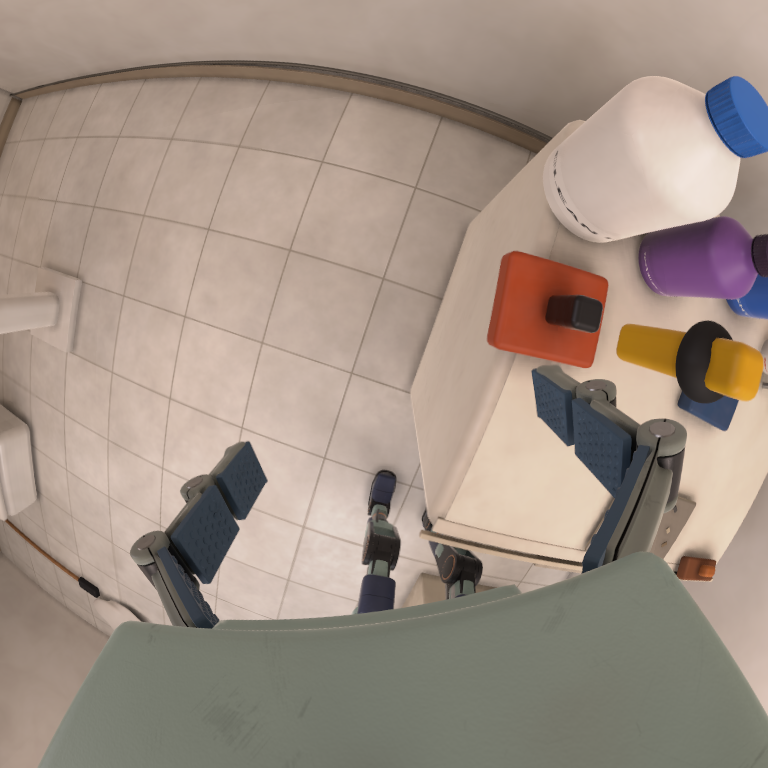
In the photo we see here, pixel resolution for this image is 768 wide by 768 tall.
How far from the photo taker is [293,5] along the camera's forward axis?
61.4 cm

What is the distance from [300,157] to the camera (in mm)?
1165

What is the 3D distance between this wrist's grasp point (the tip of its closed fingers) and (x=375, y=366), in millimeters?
1164

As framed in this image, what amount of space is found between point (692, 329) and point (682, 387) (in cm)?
3.4

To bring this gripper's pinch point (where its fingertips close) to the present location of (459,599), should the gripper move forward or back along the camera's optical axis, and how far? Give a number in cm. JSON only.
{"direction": "back", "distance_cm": 12.1}

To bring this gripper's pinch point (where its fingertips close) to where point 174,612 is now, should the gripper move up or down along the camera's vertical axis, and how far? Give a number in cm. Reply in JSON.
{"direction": "down", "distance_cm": 4.2}

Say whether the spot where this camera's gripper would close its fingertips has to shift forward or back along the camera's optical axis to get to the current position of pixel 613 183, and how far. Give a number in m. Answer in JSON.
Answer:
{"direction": "forward", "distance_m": 0.094}

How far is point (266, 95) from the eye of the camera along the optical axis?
110.1cm

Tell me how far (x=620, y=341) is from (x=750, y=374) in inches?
4.78

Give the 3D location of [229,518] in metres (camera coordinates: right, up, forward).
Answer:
(-0.064, -0.056, 0.137)

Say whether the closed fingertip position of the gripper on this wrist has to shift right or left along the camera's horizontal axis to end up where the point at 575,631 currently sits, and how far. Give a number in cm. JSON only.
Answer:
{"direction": "right", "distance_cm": 1.8}

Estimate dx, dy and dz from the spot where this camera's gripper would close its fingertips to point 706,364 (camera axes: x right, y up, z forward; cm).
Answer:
(17.2, 3.2, -2.3)

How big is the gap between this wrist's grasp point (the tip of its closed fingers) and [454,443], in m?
0.385

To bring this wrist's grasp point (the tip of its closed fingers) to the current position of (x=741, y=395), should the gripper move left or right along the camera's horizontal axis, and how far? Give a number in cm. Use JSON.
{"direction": "right", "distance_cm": 18.2}

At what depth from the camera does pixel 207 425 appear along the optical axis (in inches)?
55.38

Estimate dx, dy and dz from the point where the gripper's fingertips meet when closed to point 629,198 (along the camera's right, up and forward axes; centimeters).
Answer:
(22.7, 19.6, 9.0)

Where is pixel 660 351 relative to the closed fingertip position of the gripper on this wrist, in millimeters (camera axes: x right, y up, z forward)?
(176, 43, 21)

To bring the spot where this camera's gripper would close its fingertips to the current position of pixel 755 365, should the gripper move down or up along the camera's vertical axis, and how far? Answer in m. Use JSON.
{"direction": "up", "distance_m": 0.031}

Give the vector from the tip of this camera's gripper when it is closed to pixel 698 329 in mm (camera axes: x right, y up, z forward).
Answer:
(174, 52, -17)
